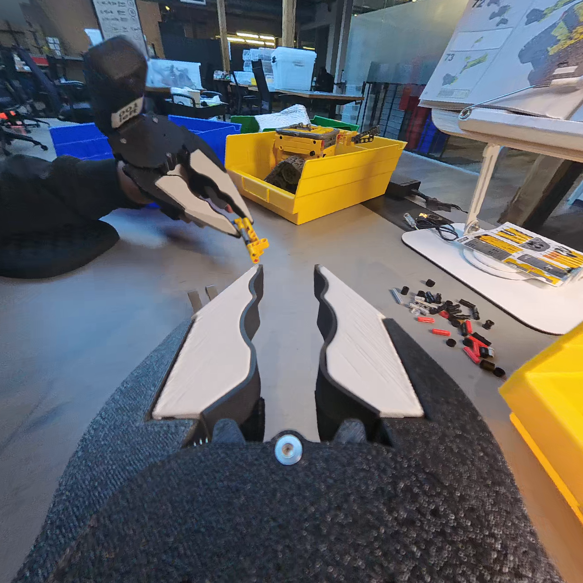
In camera coordinates, the yellow bin at (315, 189) has a depth of 38.3 cm.
The straight-line distance between the yellow bin at (315, 189) and the surface at (518, 349) is 31.8 cm.
The depth of the tracked model at (302, 151) is 42.8 cm.
The distance from the camera to the surface at (327, 340) comes out to 10.1 cm.
